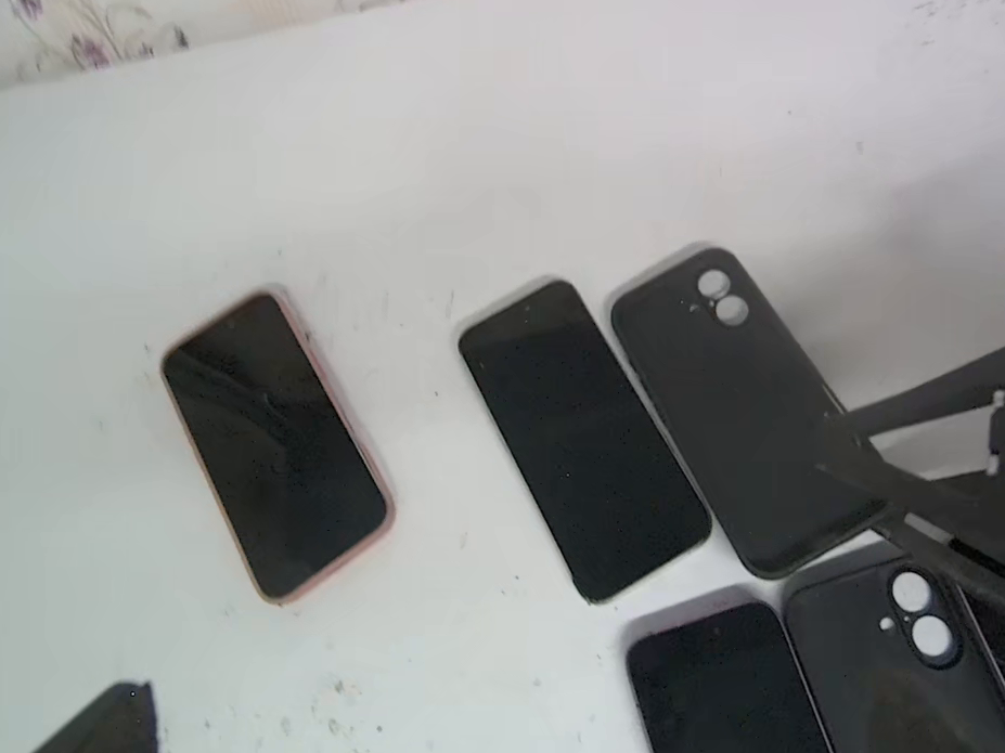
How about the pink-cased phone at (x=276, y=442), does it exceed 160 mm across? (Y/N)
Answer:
N
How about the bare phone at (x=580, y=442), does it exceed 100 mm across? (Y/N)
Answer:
N
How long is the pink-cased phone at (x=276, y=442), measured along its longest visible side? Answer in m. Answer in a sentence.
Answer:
The estimate for the length of the pink-cased phone at (x=276, y=442) is 0.147 m.
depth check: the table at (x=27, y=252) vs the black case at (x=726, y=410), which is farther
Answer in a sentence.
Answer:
Given the table at (x=27, y=252) and the black case at (x=726, y=410), the farther one from the lens is the table.
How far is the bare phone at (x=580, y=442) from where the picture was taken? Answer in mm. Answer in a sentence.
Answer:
The bare phone at (x=580, y=442) has a depth from the camera of 362 mm.
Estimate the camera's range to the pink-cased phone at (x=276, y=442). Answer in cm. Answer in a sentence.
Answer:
The pink-cased phone at (x=276, y=442) is at a depth of 37.6 cm.
